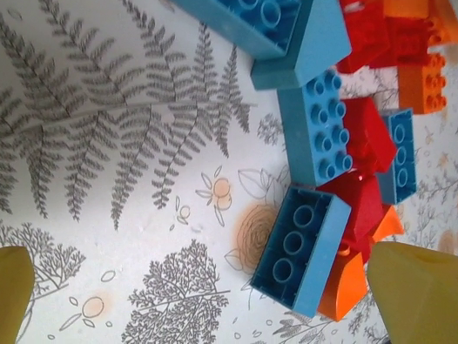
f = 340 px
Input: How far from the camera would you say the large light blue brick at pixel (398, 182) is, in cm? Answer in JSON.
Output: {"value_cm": 23.7}
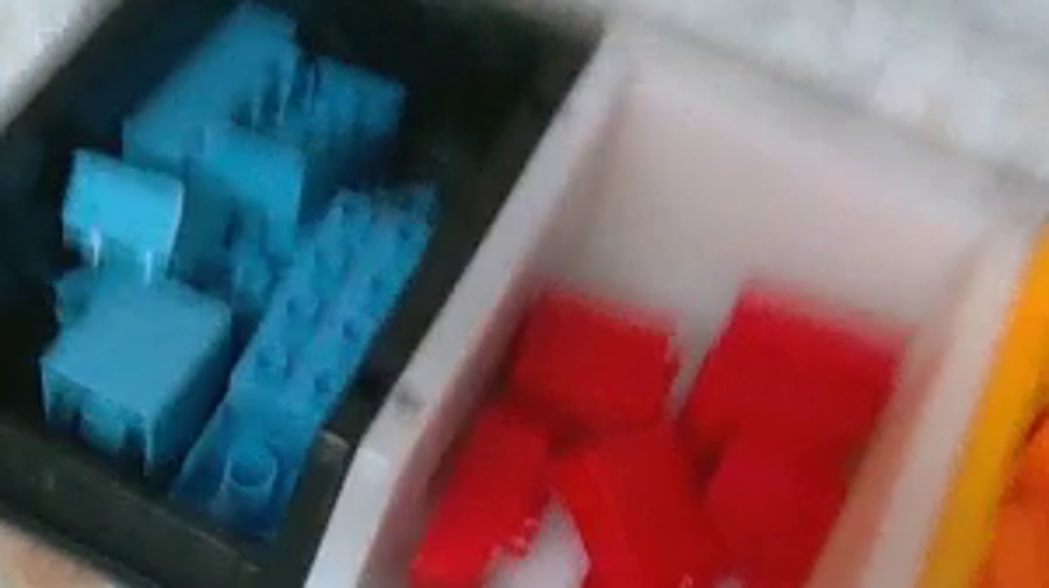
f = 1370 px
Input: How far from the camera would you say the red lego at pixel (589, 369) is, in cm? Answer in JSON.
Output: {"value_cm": 36.1}
